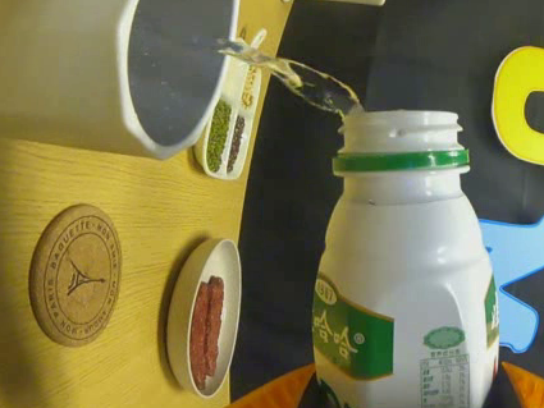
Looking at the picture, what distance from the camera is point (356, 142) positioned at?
0.108 meters

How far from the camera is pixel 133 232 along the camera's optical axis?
33.1cm

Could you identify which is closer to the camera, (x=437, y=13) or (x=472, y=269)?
(x=472, y=269)

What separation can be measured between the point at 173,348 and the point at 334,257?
12.97 inches

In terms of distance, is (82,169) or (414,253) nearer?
(414,253)

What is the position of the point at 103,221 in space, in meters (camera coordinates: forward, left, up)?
(0.276, 0.120, -0.013)

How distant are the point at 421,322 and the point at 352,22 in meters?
0.884

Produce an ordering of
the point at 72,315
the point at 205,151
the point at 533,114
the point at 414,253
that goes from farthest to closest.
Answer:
the point at 533,114 > the point at 205,151 > the point at 72,315 > the point at 414,253

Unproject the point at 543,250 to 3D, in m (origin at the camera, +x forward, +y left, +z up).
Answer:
(0.808, -0.610, -0.126)

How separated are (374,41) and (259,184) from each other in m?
0.424

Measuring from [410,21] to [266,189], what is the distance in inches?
20.62

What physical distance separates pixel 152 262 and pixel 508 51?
0.890 meters

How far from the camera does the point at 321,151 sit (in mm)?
838

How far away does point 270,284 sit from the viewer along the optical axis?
86.6 centimetres

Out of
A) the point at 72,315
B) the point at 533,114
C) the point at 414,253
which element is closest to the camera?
the point at 414,253

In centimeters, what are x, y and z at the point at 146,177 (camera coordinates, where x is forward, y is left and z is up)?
(34.6, 10.8, 2.5)

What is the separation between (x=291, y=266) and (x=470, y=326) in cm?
77.3

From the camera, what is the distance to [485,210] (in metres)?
0.815

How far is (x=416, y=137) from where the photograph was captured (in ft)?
0.329

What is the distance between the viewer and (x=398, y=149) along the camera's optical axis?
0.330 feet

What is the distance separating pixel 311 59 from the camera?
0.836 metres

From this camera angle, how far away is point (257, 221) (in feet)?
2.820

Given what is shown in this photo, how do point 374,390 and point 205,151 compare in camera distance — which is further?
point 205,151
